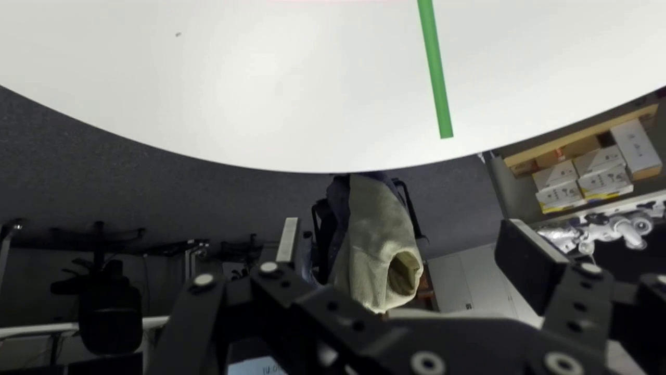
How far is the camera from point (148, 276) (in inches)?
150.44

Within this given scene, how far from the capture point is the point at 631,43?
1.672ft

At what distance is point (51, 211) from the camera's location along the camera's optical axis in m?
2.524

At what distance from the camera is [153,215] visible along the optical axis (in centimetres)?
286.6

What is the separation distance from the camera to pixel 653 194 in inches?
60.61

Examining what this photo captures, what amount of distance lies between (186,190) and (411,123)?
224.6 centimetres

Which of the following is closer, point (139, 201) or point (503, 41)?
point (503, 41)

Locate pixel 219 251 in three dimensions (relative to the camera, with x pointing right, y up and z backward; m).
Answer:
(-1.240, -0.740, -4.099)

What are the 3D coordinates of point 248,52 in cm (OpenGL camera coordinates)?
(-9.4, 16.0, -42.5)

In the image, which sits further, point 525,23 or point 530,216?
point 530,216

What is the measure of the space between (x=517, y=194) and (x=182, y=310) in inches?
83.38

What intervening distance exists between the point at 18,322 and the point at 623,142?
419.9cm

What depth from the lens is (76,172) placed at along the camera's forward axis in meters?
2.082

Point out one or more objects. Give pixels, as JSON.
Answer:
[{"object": "straw", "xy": [437, 73]}]

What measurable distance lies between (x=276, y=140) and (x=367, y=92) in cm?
18.3

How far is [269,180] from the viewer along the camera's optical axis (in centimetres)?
260.4

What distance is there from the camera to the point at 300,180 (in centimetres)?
268.1

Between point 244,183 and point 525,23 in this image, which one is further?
point 244,183
